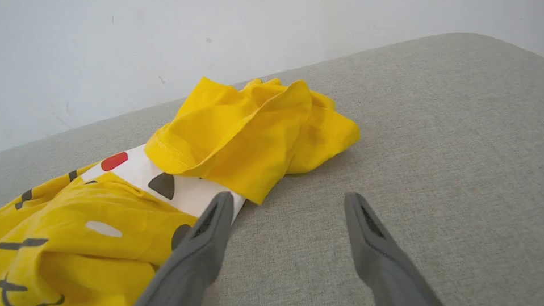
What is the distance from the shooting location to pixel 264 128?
186 mm

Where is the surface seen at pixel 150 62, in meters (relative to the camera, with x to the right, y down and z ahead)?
(-0.240, -0.178, 0.573)

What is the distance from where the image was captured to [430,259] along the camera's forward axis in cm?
14.5

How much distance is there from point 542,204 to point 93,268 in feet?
0.80

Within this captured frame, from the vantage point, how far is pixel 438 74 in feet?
0.97

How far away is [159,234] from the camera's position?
0.17 meters

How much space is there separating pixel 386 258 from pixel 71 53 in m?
0.68

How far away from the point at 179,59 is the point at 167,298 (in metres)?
0.57

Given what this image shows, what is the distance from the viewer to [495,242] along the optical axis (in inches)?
5.58

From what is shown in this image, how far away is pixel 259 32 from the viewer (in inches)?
21.22

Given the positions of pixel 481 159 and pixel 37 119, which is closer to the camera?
pixel 481 159

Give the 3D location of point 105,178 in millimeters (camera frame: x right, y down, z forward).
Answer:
(-121, 19, 211)

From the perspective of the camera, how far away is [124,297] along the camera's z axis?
0.13m

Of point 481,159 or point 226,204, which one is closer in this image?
point 226,204

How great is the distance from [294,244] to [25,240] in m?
0.14

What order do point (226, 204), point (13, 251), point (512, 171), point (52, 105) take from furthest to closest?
point (52, 105), point (512, 171), point (13, 251), point (226, 204)

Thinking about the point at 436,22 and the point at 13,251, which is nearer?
the point at 13,251

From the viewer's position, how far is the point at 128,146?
1.068 feet

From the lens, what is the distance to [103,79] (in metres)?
0.59

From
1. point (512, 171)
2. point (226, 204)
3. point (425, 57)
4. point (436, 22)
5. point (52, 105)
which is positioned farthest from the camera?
point (52, 105)

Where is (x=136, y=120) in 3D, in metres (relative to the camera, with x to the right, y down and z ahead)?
(-0.186, -0.044, 0.399)

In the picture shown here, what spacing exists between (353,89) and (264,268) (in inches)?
8.65

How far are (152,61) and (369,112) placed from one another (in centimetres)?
47.1
